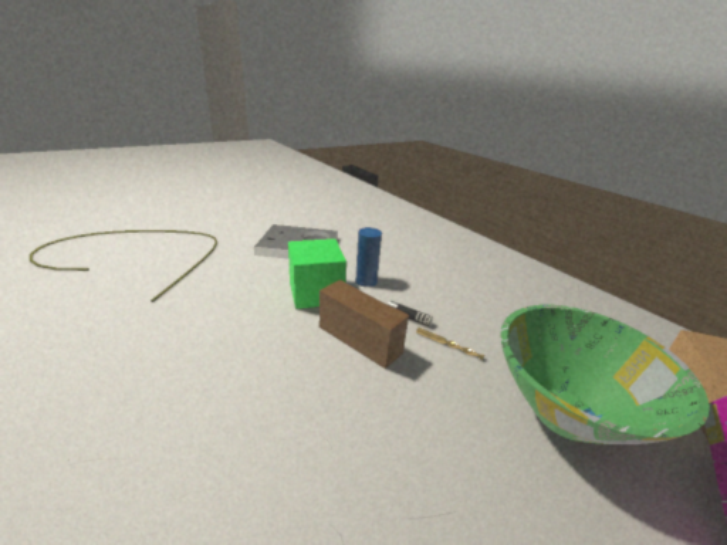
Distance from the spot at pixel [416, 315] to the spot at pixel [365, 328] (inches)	2.8 in
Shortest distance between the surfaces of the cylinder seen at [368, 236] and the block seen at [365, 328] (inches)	2.3 in
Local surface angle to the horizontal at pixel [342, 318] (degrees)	90°
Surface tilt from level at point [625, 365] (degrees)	57°
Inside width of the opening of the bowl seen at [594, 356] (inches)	4.2 in
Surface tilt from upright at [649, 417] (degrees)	34°
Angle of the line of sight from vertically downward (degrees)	60°
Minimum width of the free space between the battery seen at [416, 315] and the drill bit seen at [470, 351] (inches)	0.3 in
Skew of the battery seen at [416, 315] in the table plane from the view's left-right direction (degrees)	32°
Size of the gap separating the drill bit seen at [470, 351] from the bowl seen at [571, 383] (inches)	1.3 in
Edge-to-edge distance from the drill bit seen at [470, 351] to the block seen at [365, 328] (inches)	1.1 in
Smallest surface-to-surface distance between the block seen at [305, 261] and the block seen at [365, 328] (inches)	0.7 in
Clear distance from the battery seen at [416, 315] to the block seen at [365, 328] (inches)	1.5 in
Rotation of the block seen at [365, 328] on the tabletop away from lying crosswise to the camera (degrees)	40°
